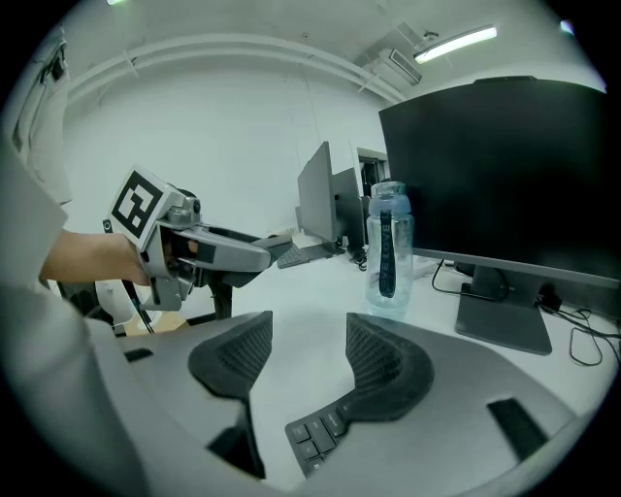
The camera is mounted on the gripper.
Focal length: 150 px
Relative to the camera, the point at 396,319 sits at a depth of 23.5 centimeters.
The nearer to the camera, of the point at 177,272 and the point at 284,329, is the point at 177,272.
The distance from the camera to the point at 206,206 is 116.2 centimeters.
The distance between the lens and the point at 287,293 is 41.2 centimeters.
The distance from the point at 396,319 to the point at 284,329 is 22.2 centimeters.
